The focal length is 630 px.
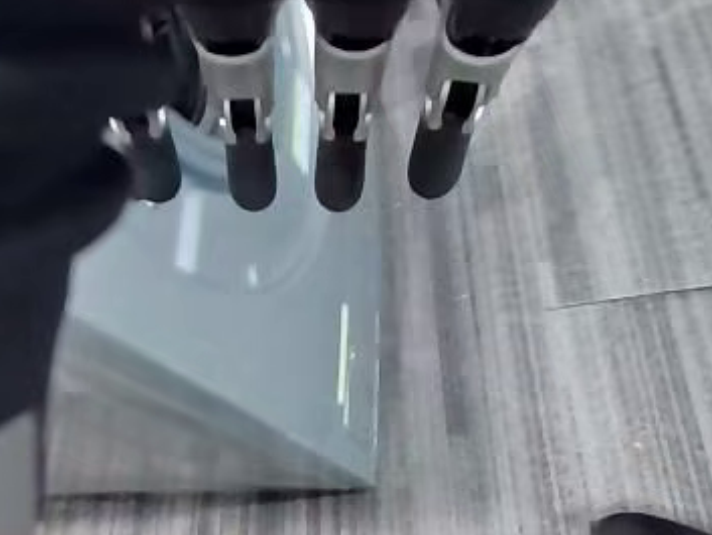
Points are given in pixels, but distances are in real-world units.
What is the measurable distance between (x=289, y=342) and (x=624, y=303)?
1.018 feet

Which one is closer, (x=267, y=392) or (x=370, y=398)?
(x=267, y=392)

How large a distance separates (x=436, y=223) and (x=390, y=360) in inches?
6.10

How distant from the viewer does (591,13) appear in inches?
28.79

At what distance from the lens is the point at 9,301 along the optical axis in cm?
6.1

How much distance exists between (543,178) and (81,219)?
62.5 cm

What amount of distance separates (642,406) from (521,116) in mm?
330

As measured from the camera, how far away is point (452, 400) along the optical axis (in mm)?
566

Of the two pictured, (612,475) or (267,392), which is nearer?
(267,392)

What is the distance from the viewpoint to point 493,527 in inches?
19.97

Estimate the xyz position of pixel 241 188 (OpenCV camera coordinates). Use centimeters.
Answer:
(-3.4, -2.3, 18.9)

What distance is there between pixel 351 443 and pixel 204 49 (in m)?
0.425

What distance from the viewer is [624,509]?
1.593ft

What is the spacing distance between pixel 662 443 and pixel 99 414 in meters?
0.425

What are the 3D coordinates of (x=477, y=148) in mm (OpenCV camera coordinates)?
(128, -125, 691)

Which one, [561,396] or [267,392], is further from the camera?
[561,396]

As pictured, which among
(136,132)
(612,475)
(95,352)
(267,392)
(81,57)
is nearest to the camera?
(81,57)

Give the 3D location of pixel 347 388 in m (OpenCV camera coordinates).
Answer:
(-0.007, 0.103, 0.521)

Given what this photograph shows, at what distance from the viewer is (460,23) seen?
11.2cm

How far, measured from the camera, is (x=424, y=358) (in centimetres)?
59.4

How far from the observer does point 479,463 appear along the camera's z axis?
1.752 ft

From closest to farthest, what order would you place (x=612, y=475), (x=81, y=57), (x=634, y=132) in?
1. (x=81, y=57)
2. (x=612, y=475)
3. (x=634, y=132)

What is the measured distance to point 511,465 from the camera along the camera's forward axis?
0.526m
